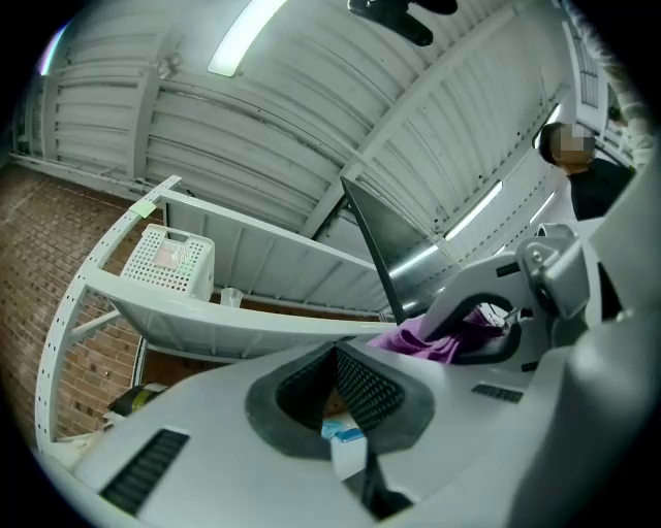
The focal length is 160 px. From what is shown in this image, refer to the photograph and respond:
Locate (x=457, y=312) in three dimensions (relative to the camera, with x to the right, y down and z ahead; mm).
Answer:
(103, 39, 102)

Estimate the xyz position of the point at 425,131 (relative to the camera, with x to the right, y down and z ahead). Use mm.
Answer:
(1009, -1410, 1184)

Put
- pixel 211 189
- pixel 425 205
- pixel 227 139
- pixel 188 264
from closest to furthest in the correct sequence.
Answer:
pixel 188 264
pixel 227 139
pixel 211 189
pixel 425 205

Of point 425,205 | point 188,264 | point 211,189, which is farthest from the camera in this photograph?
point 425,205

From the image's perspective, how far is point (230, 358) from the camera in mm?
679

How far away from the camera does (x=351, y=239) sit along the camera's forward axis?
177.1 centimetres

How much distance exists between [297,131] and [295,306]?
1.524 m

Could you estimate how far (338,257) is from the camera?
34.30 inches

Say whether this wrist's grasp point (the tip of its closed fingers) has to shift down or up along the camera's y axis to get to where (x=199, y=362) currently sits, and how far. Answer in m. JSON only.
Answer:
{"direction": "down", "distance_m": 0.483}

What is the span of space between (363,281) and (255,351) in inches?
32.23

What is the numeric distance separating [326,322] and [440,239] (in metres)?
2.544

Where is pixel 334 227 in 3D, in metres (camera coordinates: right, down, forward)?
(0.049, -0.388, 1.595)

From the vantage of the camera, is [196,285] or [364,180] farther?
[364,180]

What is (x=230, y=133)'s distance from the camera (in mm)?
982

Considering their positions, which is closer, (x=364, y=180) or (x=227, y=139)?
(x=227, y=139)

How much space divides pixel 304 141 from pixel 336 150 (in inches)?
12.17

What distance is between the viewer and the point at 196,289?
14.35 inches

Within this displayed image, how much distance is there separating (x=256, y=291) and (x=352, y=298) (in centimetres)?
77.9

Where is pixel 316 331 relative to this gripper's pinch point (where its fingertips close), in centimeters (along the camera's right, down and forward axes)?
(-4.9, 16.0, 35.9)

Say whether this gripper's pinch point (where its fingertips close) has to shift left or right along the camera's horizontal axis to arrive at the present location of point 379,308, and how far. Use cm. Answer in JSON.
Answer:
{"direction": "right", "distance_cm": 55.6}

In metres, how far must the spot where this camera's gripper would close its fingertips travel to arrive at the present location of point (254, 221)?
0.662

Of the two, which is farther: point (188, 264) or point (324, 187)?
point (324, 187)

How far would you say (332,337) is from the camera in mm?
522

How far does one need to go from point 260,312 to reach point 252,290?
0.680m

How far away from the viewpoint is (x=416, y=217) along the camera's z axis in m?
2.059

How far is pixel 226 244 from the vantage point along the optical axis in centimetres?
66.8

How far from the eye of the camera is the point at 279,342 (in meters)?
0.557
